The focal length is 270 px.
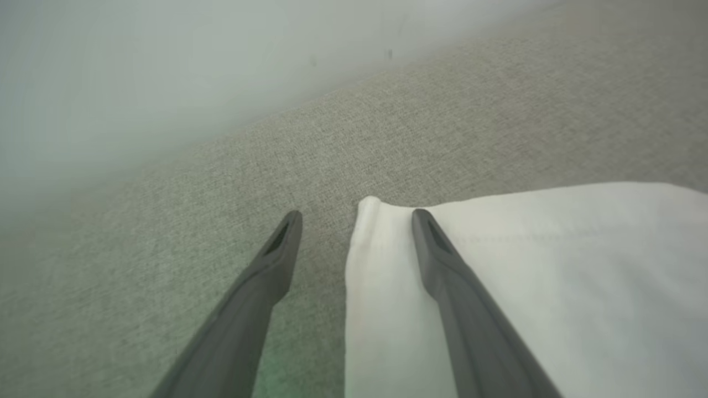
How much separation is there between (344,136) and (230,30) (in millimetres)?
171

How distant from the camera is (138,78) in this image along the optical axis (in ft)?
0.709

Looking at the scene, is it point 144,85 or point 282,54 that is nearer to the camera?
point 144,85

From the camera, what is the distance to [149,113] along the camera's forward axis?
0.791ft

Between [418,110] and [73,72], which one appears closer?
[418,110]

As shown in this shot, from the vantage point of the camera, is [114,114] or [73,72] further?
[114,114]

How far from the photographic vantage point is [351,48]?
0.281 metres

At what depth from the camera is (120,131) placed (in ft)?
0.790

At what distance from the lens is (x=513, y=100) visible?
14.1cm

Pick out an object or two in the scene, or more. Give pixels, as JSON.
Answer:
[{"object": "cushion", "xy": [376, 251]}]

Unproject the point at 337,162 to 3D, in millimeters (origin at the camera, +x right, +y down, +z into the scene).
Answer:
(-8, -24, 130)

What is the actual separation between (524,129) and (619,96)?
6.2 centimetres

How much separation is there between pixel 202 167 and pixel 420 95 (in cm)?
12.2

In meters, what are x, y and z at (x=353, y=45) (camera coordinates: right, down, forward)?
(-0.001, -0.174, 0.279)

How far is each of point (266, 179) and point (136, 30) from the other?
18.0cm

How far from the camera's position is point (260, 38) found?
9.26 inches

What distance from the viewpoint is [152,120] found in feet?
0.809

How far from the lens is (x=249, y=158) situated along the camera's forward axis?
137mm
